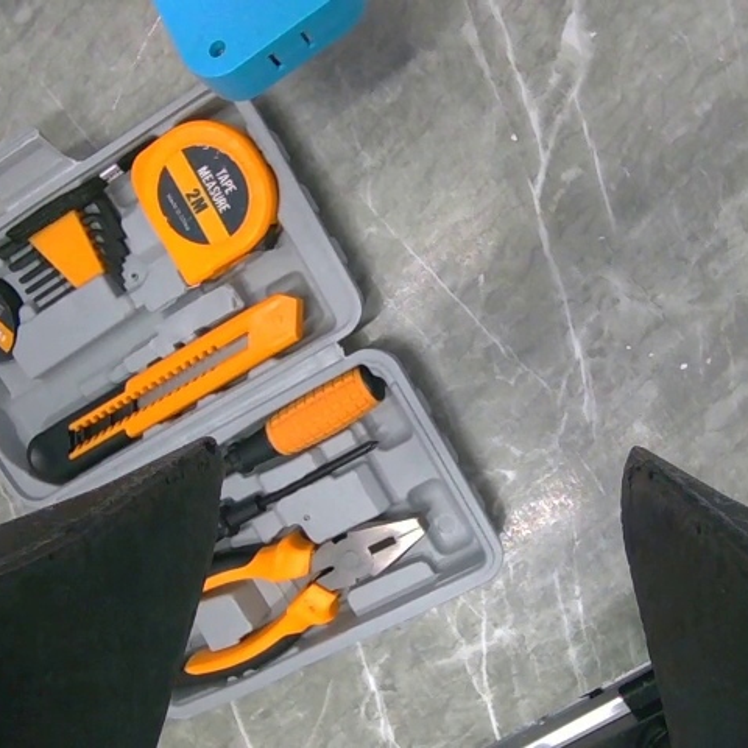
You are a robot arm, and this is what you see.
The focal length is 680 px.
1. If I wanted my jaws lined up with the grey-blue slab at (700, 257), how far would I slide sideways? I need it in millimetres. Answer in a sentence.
Taken left-right from the claw, the grey-blue slab at (700, 257) is located 115 millimeters to the right.
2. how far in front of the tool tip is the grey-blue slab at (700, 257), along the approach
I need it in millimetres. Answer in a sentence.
The grey-blue slab at (700, 257) lies ahead of the gripper tips, along the gripper axis, by 146 millimeters.
